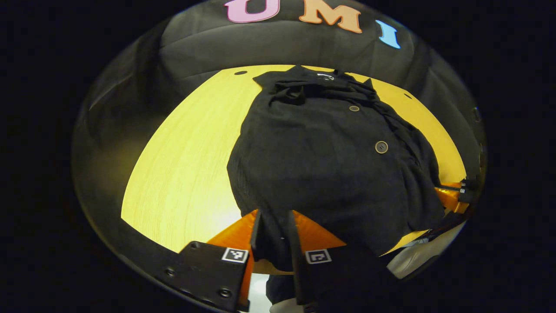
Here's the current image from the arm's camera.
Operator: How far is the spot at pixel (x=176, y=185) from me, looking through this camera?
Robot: 13.7cm
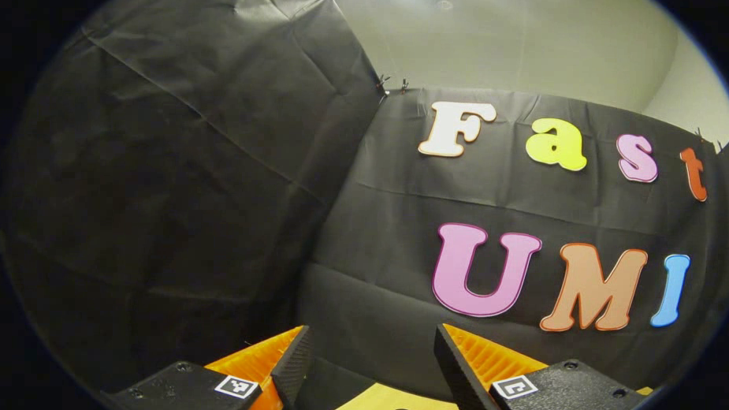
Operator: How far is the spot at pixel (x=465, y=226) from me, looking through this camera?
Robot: 64.3cm
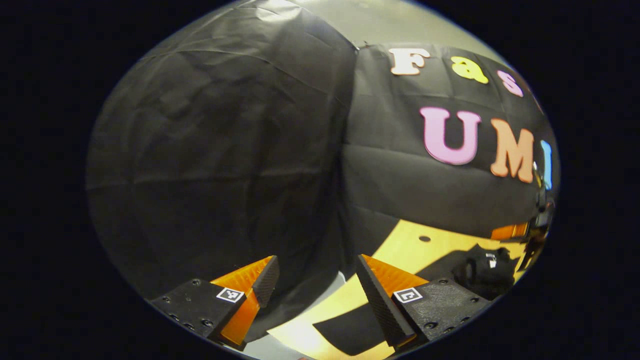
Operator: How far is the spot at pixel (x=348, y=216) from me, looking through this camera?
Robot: 82.4cm
